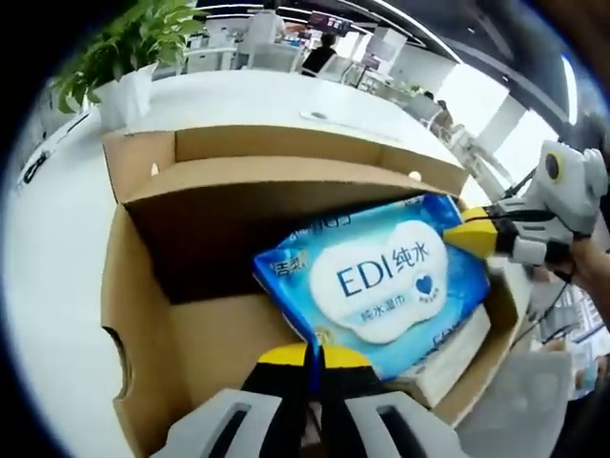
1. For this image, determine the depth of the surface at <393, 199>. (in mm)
147 mm
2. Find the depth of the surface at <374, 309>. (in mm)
123 mm
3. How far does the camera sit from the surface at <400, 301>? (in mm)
125 mm
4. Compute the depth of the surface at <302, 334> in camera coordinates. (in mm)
116 mm
